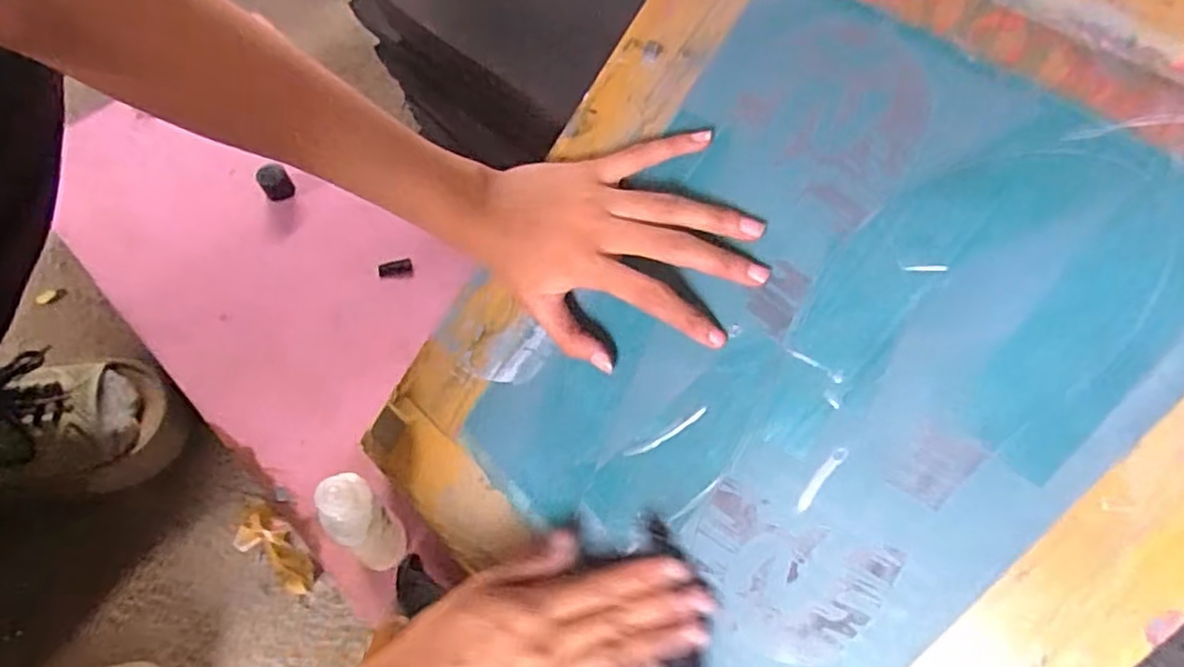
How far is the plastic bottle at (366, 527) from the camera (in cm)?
40.3
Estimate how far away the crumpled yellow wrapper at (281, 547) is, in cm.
48.5
